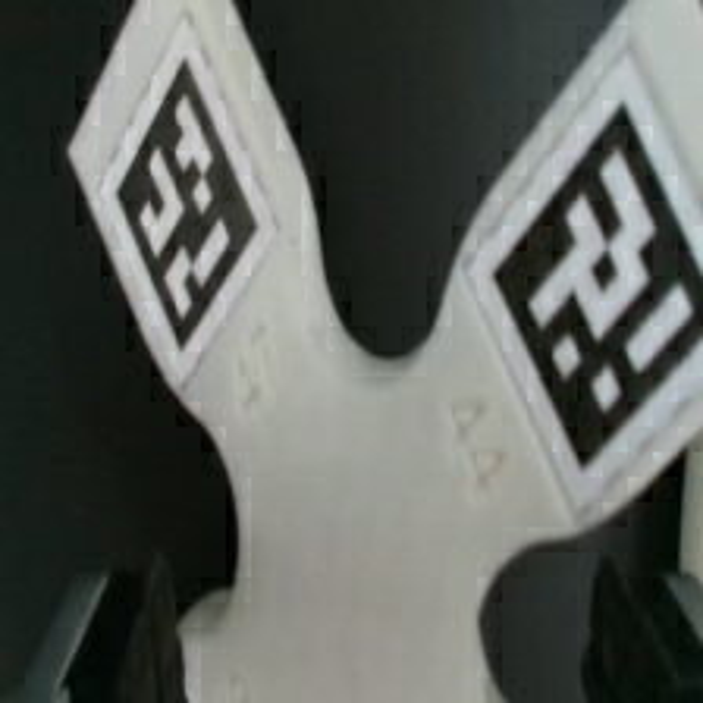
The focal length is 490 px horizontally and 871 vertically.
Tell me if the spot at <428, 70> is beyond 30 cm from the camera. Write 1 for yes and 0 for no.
0

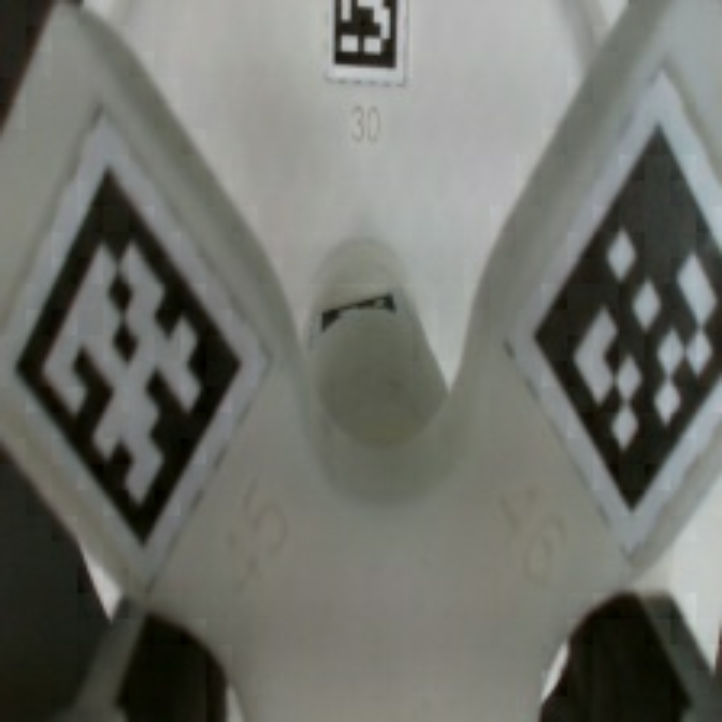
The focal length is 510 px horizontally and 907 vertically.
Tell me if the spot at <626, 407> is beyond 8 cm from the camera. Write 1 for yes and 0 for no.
0

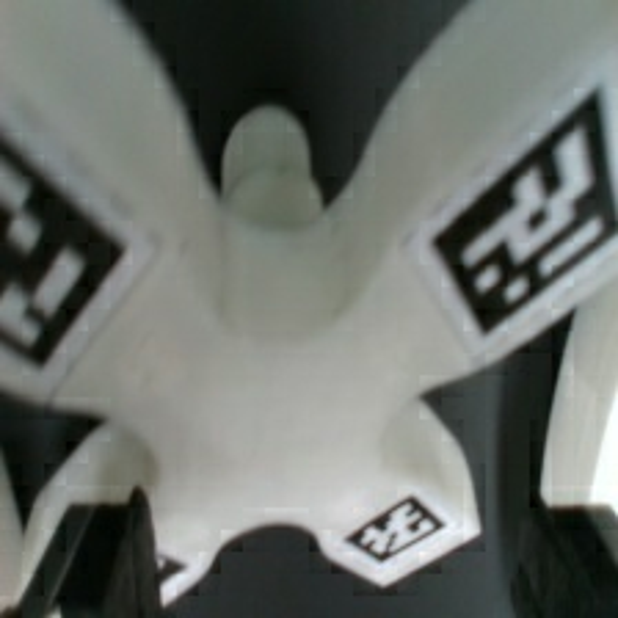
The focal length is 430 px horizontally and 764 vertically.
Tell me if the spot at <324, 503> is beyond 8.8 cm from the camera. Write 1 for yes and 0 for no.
1

